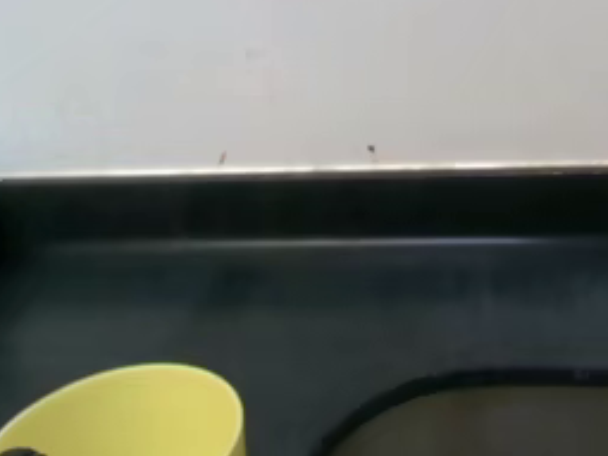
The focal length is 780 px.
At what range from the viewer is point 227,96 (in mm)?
512

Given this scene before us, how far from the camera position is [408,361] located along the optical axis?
387 millimetres

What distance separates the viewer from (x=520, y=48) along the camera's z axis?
45.8cm

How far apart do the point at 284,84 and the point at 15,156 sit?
0.196m

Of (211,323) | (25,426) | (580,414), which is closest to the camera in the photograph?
(25,426)

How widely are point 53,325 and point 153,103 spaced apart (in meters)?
0.153

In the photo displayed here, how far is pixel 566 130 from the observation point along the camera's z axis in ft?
1.548

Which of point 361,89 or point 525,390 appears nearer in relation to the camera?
point 525,390

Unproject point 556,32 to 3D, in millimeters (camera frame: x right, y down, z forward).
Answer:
(151, -117, 449)

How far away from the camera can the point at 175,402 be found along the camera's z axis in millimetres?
274

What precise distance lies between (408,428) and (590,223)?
20.2 centimetres

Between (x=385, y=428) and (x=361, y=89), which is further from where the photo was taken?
(x=361, y=89)

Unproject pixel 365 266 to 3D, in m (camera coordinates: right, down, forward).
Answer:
(0.040, 0.024, 0.482)

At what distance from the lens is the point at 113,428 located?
0.898 feet

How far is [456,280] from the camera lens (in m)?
0.451

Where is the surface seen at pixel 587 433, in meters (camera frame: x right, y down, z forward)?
(0.126, 0.092, 0.332)

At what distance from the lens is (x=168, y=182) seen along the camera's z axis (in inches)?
20.88

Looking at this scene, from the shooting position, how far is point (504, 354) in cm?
38.0

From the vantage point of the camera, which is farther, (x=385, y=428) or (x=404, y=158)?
(x=404, y=158)

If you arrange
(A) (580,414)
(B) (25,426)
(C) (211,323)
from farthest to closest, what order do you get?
(C) (211,323) > (A) (580,414) > (B) (25,426)

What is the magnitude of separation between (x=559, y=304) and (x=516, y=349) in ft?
0.157

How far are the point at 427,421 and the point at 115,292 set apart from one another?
0.226 metres

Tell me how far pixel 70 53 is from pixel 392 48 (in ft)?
0.673
